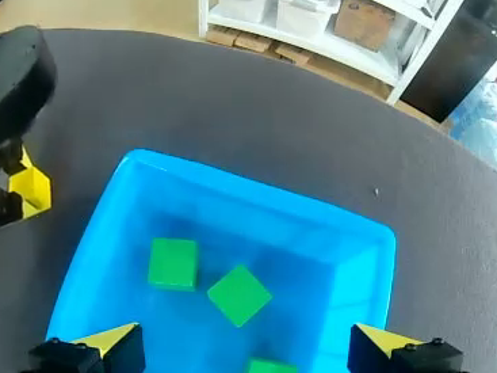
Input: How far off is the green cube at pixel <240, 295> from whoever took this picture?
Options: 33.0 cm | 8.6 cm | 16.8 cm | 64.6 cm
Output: 16.8 cm
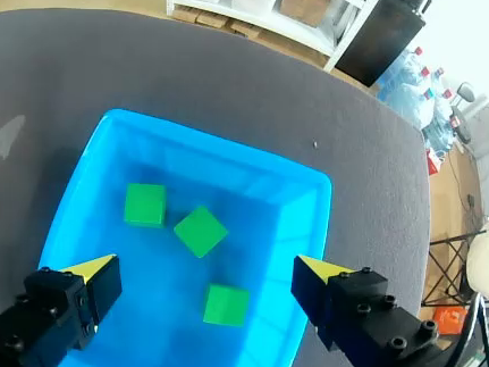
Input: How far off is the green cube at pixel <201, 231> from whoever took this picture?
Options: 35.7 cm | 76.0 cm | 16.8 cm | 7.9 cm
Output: 16.8 cm
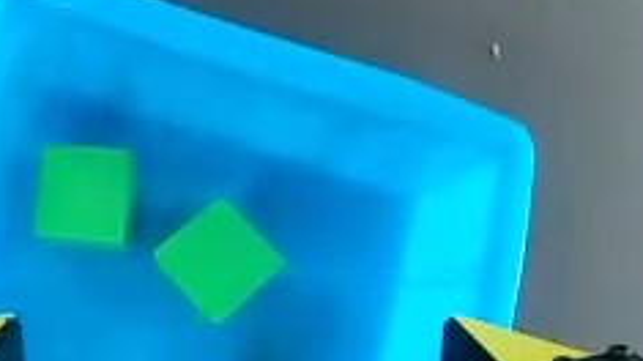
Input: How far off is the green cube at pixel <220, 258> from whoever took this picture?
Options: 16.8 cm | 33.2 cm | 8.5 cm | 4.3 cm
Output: 16.8 cm
